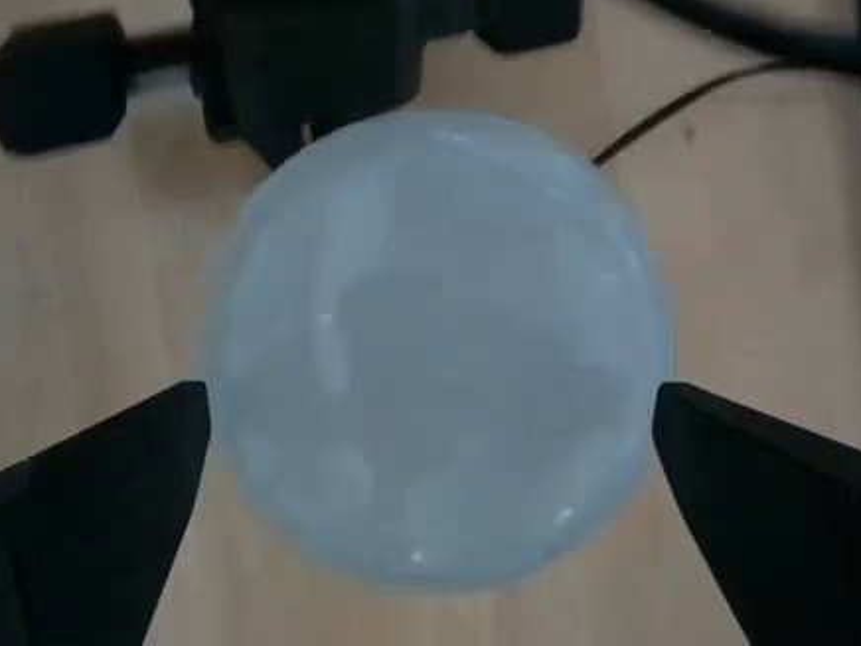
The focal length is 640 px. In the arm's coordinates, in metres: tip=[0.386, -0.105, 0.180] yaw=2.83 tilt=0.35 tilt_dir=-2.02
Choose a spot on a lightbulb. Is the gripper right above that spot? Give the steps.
Lightbulb: at (439, 326)
Spot straight below the gripper: (414, 378)
Offset right in the image ≈ 0.006 m
Offset up in the image ≈ 0.011 m
Image right, in the arm's axes = (cos(yaw), sin(yaw)) = (cos(2.83), sin(2.83)) = (-0.952, 0.307)
Image up, in the arm's axes = (-sin(yaw), cos(yaw)) = (-0.307, -0.952)
Move = offset right * image right + offset up * image up = 0.006 * (-0.952, 0.307) + 0.011 * (-0.307, -0.952) = (-0.009, -0.009) m
Target = tip + move = (0.386, -0.105) + (-0.009, -0.009) = (0.377, -0.114) m
Distance to move = sqrt((-0.009)^2 + (-0.009)^2) = 0.013 m
Lined up (within 0.02 m)? 0.013 < 0.02, so yes
